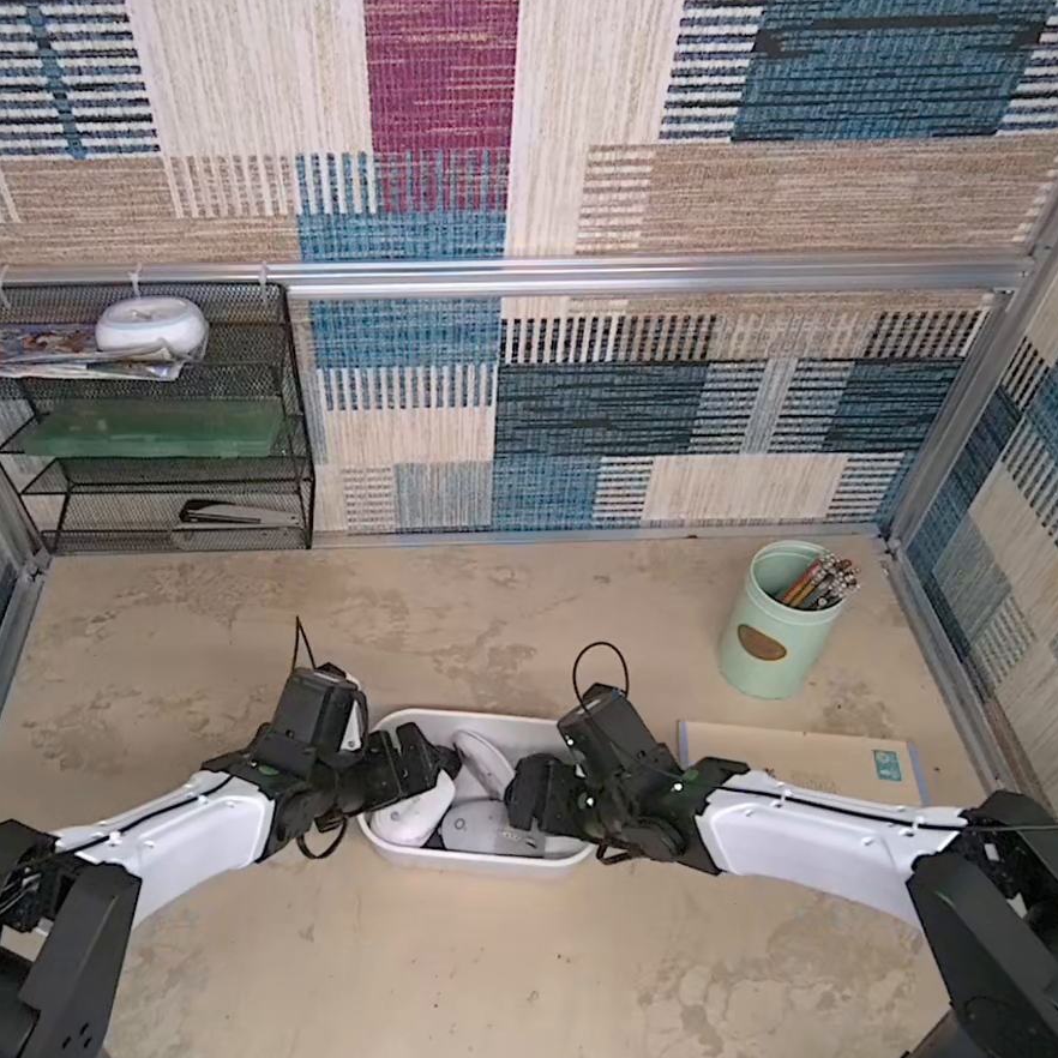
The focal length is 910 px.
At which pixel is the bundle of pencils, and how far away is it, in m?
(827, 581), 0.940 m
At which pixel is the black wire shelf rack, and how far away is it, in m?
(97, 476), 1.171 m
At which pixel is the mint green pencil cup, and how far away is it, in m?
(769, 647), 0.994 m
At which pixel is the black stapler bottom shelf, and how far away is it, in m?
(229, 512), 1.112 m
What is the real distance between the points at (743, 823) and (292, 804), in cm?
32.4
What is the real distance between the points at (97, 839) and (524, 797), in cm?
42.7
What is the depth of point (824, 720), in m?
1.044
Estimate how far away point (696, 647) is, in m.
1.109
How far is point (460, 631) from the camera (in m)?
1.135
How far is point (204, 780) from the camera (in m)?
0.649
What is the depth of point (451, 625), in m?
1.140
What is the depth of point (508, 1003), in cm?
85.0
